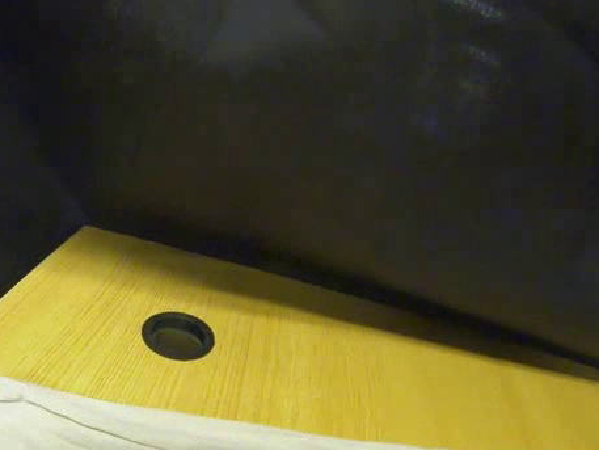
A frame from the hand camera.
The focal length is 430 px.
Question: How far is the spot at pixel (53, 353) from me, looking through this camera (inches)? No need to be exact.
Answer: 9

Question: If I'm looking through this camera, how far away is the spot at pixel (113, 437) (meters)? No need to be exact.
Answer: 0.17

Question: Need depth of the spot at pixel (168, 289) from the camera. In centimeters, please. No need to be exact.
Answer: 33

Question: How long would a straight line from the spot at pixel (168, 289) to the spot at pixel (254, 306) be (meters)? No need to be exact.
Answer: 0.08

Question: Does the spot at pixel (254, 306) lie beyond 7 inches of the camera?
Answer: yes

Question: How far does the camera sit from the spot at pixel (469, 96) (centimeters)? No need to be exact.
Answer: 26

